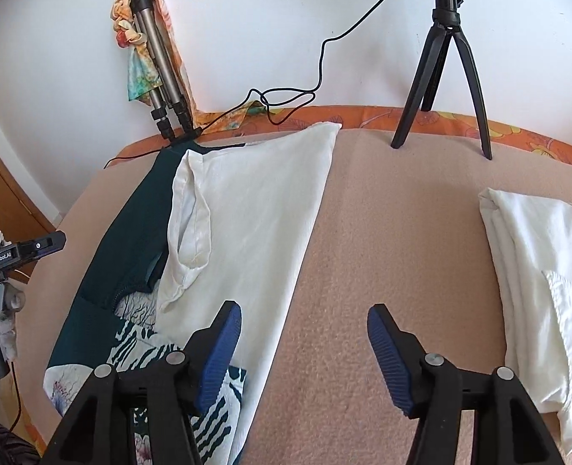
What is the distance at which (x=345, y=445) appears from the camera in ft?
0.371

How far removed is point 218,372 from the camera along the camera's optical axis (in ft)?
0.258

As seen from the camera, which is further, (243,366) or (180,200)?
(180,200)

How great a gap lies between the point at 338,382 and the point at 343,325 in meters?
0.039

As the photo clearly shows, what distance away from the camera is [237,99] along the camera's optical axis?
42.8 cm

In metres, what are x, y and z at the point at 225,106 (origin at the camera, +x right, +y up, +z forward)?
(-0.117, 0.239, 0.446)

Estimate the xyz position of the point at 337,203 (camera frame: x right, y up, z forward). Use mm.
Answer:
(47, 27, 239)

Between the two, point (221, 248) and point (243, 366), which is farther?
point (221, 248)

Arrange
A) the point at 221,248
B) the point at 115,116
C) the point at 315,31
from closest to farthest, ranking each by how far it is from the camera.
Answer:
1. the point at 221,248
2. the point at 315,31
3. the point at 115,116

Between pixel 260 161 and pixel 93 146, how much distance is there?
27.62 inches

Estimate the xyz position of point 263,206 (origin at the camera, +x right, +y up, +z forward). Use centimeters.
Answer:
(-2.2, 2.5, 25.6)

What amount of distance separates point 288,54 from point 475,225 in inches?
13.89

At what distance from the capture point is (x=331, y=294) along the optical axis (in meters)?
0.183

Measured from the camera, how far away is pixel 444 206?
210mm

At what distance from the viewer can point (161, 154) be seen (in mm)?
395

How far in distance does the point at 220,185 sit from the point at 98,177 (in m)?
0.444

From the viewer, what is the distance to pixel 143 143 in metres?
0.538

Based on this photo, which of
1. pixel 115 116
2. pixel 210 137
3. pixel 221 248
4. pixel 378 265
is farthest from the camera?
pixel 115 116

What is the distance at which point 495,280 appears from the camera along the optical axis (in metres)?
0.151

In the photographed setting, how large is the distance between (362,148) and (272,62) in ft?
0.719

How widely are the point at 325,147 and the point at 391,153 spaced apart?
0.078m

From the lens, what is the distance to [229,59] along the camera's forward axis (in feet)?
1.195

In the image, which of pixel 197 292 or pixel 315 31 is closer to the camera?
pixel 197 292
